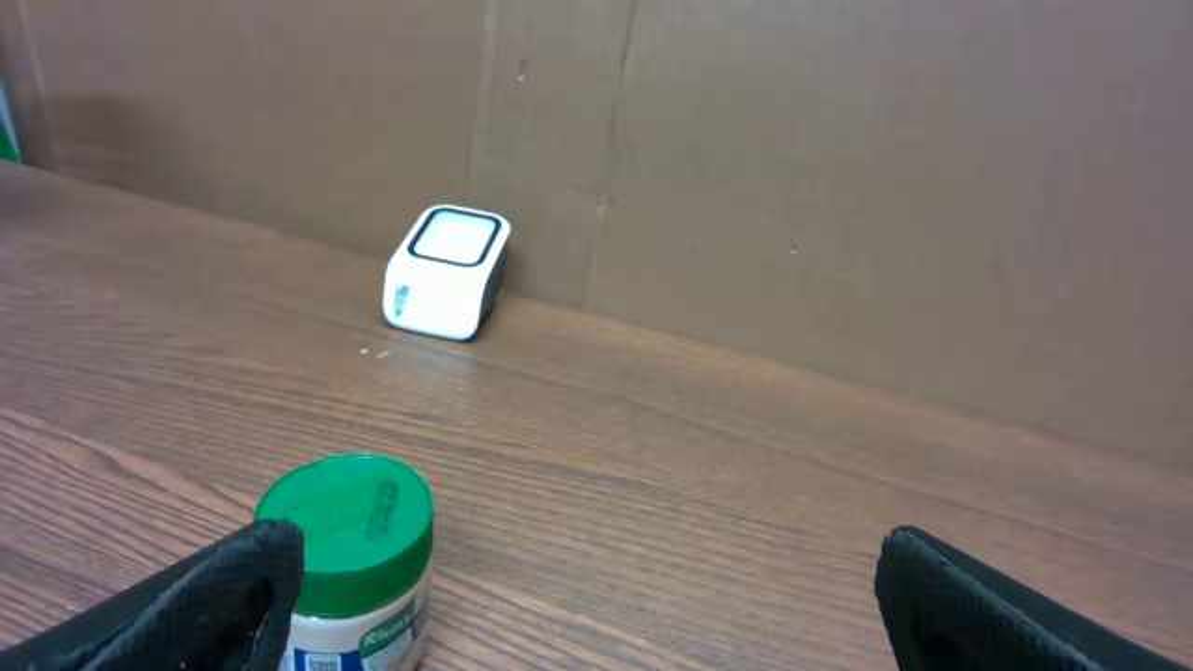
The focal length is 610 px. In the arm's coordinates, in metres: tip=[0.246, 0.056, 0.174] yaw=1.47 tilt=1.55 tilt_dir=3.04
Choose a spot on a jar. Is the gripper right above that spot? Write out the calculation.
Jar: pixel (355, 496)
Where the gripper would land: below the image
Offset right in the image ~ -0.079 m
Offset up in the image ~ 0.117 m
Image right, in the arm's axes = (cos(yaw), sin(yaw)) = (cos(1.47), sin(1.47)) = (0.101, 0.995)
Image up, in the arm's axes = (-sin(yaw), cos(yaw)) = (-0.995, 0.101)
Move = offset right * image right + offset up * image up = -0.079 * (0.101, 0.995) + 0.117 * (-0.995, 0.101) = (-0.124, -0.067) m
New position = tip + move = (0.246, 0.056) + (-0.124, -0.067) = (0.122, -0.011) m
Distance to move = sqrt((-0.124)**2 + (-0.067)**2) = 0.141 m
Lined up (within 0.02 m)? 0.141 >= 0.02, so no
